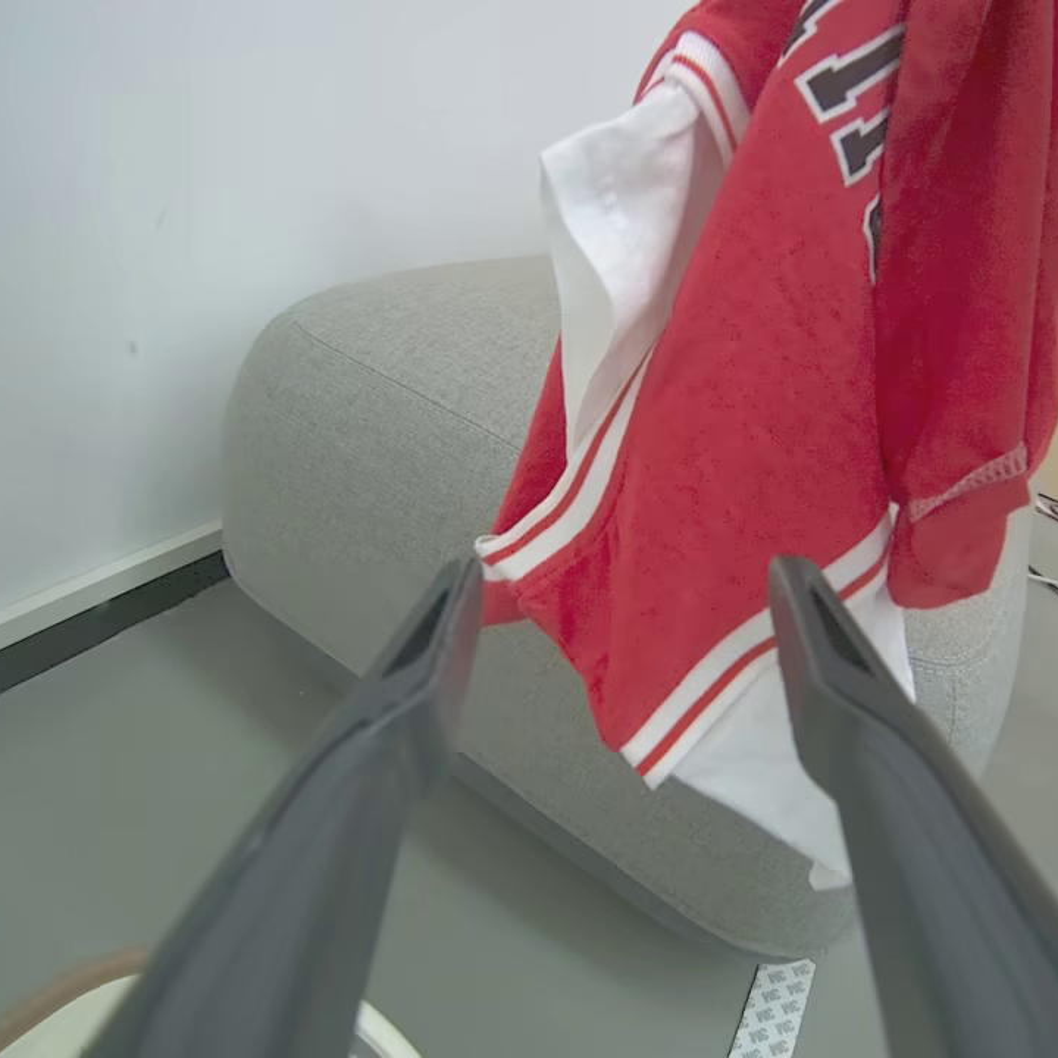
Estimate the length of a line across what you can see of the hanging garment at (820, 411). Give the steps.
Real size: about 13.6 cm
Endpoints: (554, 356), (1045, 458)
Size in the image = sqrt((1045 - 554)^2 + (458 - 356)^2) = 501 px
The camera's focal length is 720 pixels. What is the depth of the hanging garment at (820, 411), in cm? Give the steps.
Depth = focal length * real size / size in the image = 720 * 13.6 / 501 = 19.5 cm
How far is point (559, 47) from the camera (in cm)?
73.6
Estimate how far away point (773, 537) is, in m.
0.193
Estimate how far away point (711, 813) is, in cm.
38.8
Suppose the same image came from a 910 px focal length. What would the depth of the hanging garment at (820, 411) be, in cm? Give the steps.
Depth = focal length * real size / size in the image = 910 * 13.6 / 501 = 24.7 cm
